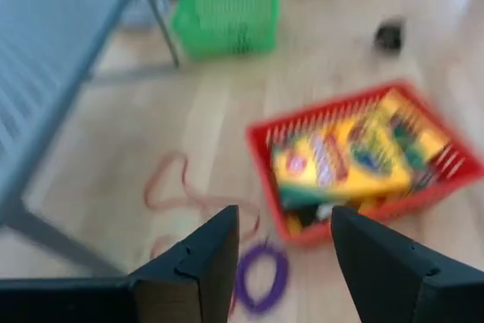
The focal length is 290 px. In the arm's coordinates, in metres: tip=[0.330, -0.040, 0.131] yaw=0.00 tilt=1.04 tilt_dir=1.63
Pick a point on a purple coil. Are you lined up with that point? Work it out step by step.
Purple coil: at (258, 306)
Where the gripper would land if it went straight down: (294, 306)
Offset right in the picture: about -0.027 m
Offset up in the picture: about 0.001 m
Picture right, in the arm's axes = (cos(yaw), sin(yaw)) = (cos(0.00), sin(0.00)) = (1.000, 0.000)
Picture up, in the arm's axes = (-sin(yaw), cos(yaw)) = (0.000, 1.000)
Move = offset right * picture right + offset up * picture up = -0.027 * (1.000, 0.000) + 0.001 * (0.000, 1.000) = (-0.027, 0.001) m
Goal = tip + move = (0.330, -0.040) + (-0.027, 0.001) = (0.303, -0.039) m
Distance to move = sqrt((-0.027)^2 + 0.001^2) = 0.027 m
Lined up (within 0.02 m)? 0.027 >= 0.02, so no
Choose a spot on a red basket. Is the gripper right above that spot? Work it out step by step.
Red basket: at (459, 167)
Where the gripper would land if it went straight down: (294, 306)
Offset right in the picture: about 0.131 m
Offset up in the picture: about 0.080 m
Picture right, in the arm's axes = (cos(yaw), sin(yaw)) = (cos(0.00), sin(0.00)) = (1.000, 0.000)
Picture up, in the arm's axes = (-sin(yaw), cos(yaw)) = (0.000, 1.000)
Move = offset right * picture right + offset up * picture up = 0.131 * (1.000, 0.000) + 0.080 * (0.000, 1.000) = (0.131, 0.080) m
Goal = tip + move = (0.330, -0.040) + (0.131, 0.080) = (0.461, 0.040) m
Distance to move = sqrt(0.131^2 + 0.080^2) = 0.153 m
Lined up (within 0.02 m)? 0.153 >= 0.02, so no
